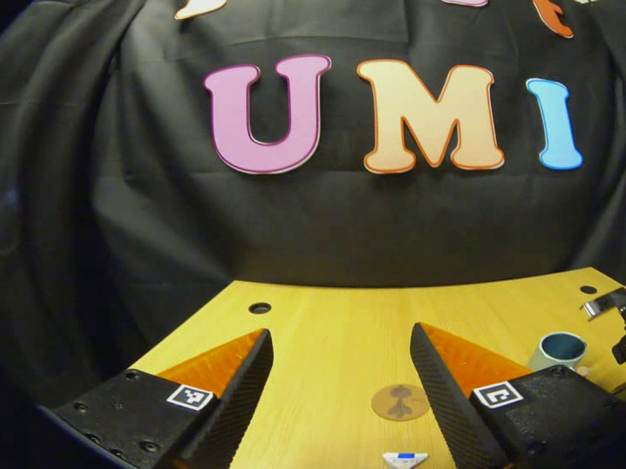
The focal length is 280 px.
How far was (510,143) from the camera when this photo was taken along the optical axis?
51.2 cm

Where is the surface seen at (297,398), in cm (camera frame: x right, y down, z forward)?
(-3.0, 26.8, 32.8)

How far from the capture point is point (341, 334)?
0.495 meters

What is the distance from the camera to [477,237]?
599 millimetres

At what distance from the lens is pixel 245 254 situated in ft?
2.243

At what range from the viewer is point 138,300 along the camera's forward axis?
2.482ft

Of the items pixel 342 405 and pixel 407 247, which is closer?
pixel 342 405

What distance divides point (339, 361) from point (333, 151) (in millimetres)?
479

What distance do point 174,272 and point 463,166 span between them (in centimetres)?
82.1

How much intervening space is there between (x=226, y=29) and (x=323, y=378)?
3.007ft

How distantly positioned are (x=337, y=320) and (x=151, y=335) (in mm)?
718

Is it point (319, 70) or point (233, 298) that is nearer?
point (319, 70)

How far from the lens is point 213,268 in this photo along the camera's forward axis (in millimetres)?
707

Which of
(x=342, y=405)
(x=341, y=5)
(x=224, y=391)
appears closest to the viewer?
(x=224, y=391)

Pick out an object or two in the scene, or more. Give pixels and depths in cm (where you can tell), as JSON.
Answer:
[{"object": "coaster", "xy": [400, 401], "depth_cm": 30.4}, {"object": "table", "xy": [334, 325], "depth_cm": 52.6}, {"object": "cup", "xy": [559, 349]}, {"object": "black cloth wall", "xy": [343, 223], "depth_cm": 63.0}]

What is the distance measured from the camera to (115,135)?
604 mm

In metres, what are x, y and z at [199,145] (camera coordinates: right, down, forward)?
(-0.284, -0.239, 0.600)

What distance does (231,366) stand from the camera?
0.348 ft
